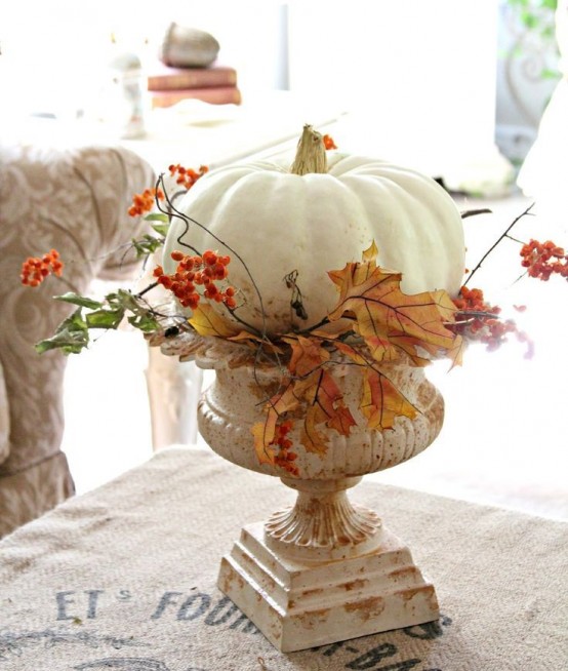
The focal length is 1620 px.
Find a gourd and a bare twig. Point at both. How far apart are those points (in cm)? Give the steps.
Gourd: pixel (317, 231), depth ≈ 130.7 cm
Bare twig: pixel (498, 242), depth ≈ 137.1 cm
Difference across the image ≈ 15.5 cm
Depth difference = 137.1 - 130.7 = 6.4 cm
Distance = √(difference across the image² + depth difference²) = √(15.5² + 6.4²) = 16.8 cm
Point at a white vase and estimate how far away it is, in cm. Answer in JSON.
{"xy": [323, 526], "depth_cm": 142.3}
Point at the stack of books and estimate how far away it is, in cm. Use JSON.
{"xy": [193, 84], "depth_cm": 322.1}
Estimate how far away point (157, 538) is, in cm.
160.3
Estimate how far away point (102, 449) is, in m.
3.329
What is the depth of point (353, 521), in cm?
143.5
